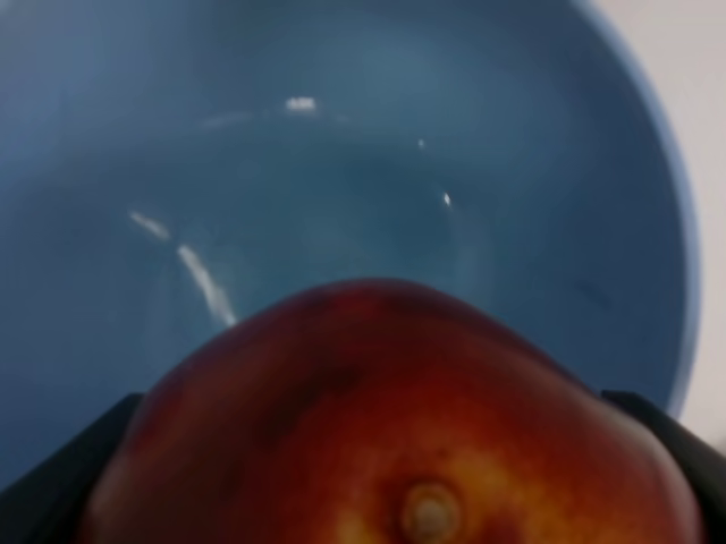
the spot at pixel (683,460) distance from lens (millimetres) = 94
depth of the spot at pixel (710,207) (millimetres) = 234
distance camera to the spot at pixel (104,432) (millimetres) = 101
the spot at pixel (693,124) depth value (millimetres) = 239
camera-to-spot at pixel (687,462) distance (millimetres) = 93
